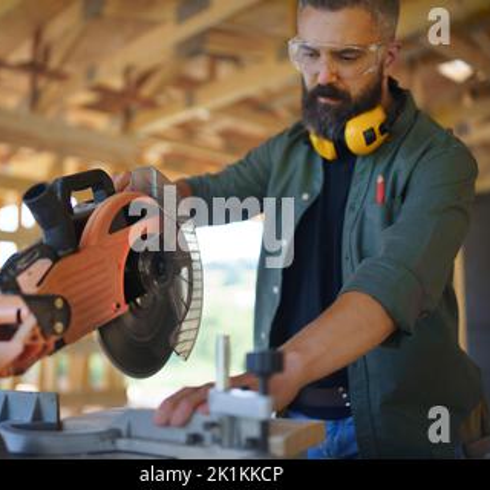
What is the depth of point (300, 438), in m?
0.838
